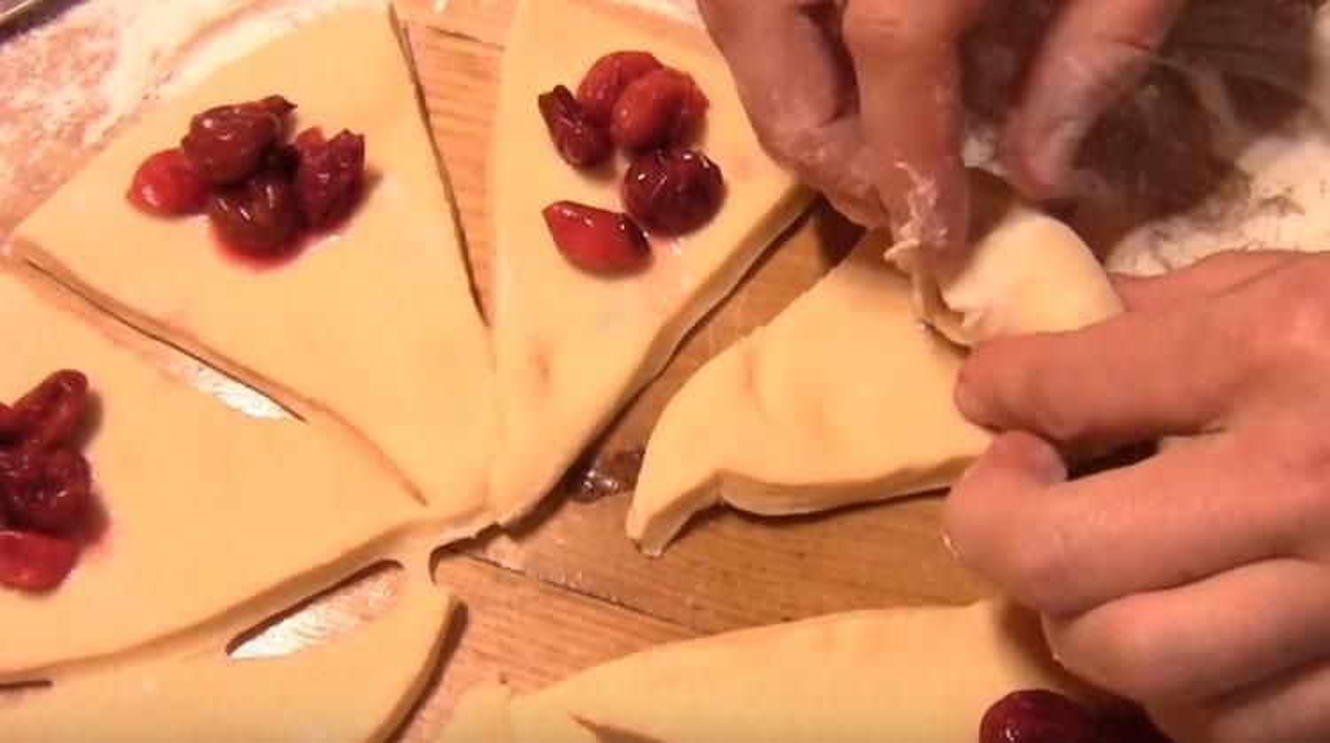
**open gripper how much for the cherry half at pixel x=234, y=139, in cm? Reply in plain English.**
The physical width of the cherry half at pixel x=234, y=139 comes out to 1.3cm.

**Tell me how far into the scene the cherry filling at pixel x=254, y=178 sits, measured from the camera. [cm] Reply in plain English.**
The distance between the camera and the cherry filling at pixel x=254, y=178 comes out to 43.9cm.

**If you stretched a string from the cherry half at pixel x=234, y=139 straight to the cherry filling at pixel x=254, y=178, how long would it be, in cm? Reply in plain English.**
From the cherry half at pixel x=234, y=139 to the cherry filling at pixel x=254, y=178 it is 0.9cm.

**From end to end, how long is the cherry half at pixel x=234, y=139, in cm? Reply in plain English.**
Taking its longest dimension, the cherry half at pixel x=234, y=139 measures about 2.0cm.

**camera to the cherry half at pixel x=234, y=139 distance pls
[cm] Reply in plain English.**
From the viewpoint of this photo, the cherry half at pixel x=234, y=139 is 43.3cm away.

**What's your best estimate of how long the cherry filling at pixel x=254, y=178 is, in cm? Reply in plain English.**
End to end, the cherry filling at pixel x=254, y=178 spans about 4.1cm.

